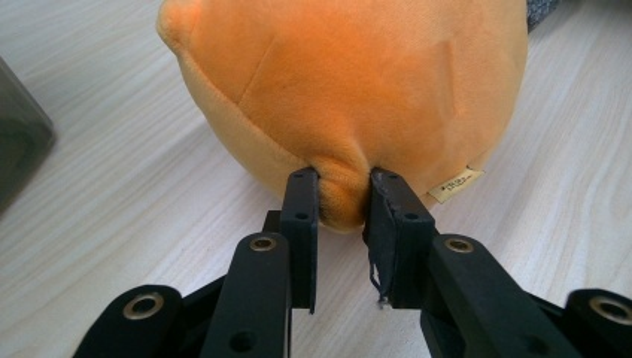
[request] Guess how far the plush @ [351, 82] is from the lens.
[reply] about 9.0 cm
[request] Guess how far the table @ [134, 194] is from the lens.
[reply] about 17.8 cm
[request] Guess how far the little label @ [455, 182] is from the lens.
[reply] about 11.1 cm
